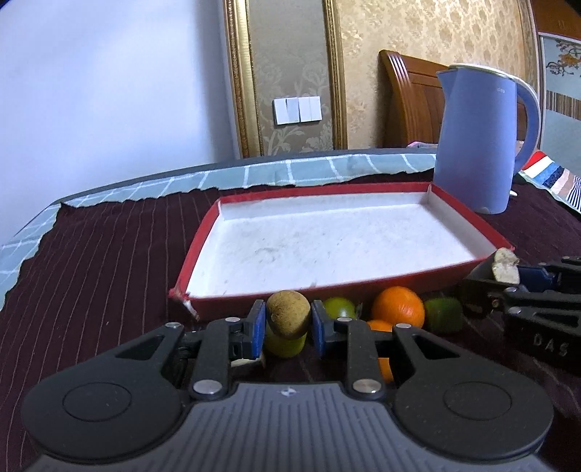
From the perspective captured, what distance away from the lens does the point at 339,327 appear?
4.14 inches

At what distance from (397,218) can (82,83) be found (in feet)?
3.35

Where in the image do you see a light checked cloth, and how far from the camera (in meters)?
[290,171], 0.551 meters

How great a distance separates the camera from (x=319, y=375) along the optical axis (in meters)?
0.17

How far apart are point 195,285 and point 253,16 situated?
2.862 feet

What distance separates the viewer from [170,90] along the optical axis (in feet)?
2.47

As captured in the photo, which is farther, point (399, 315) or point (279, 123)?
point (279, 123)

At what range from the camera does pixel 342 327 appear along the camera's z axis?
0.341 ft

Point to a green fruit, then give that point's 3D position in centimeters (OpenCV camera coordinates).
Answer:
(339, 308), at (3.7, 4.8, 18.9)

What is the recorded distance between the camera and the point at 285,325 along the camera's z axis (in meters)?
0.14

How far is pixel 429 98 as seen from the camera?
38.83 inches

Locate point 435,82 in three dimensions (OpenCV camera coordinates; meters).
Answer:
(0.698, -0.754, 0.984)

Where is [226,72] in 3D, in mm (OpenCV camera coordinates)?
(-198, -546, 741)

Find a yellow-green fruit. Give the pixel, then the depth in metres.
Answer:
[285,347], 0.176 metres

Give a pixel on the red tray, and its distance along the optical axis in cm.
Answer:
(363, 287), 20.0 cm

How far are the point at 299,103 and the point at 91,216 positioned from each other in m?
0.73

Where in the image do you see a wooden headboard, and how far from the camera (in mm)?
(410, 94), 930 mm

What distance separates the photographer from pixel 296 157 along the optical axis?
61.5 centimetres

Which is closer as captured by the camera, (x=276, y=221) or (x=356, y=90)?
(x=276, y=221)

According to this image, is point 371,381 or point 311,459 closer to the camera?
point 311,459

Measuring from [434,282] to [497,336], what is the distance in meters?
0.08

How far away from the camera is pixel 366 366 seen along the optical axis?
2.72 inches
